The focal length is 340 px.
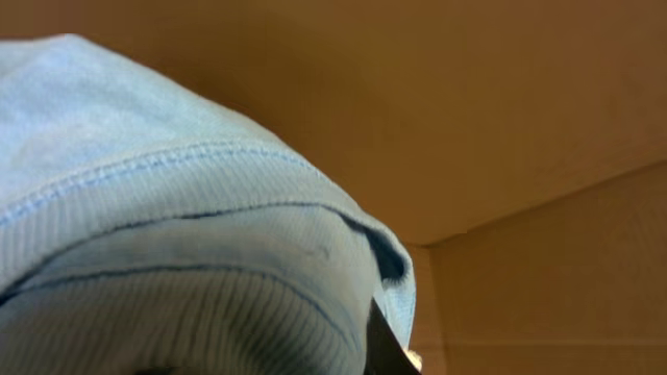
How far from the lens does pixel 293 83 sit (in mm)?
256

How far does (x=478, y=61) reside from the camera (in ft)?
0.79

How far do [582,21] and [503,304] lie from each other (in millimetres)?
393

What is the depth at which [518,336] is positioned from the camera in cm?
46.4

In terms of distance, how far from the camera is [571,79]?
258mm

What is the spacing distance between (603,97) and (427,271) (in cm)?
37.7

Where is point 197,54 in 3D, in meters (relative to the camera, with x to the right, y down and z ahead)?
(-0.090, -0.089, 0.228)

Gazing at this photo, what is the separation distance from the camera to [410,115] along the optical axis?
29.2cm

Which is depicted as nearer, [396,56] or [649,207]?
[396,56]

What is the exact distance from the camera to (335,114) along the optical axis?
289 millimetres

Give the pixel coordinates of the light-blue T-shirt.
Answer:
(156,208)

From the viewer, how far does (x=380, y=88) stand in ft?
0.86

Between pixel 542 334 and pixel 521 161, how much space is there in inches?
9.77

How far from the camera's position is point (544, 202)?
44.2 centimetres

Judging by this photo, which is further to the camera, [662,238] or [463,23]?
[662,238]

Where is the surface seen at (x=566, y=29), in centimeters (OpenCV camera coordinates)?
(15.4, -10.2, 21.8)

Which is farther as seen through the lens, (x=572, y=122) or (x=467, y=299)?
(x=467, y=299)

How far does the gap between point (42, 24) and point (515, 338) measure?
1.949 feet
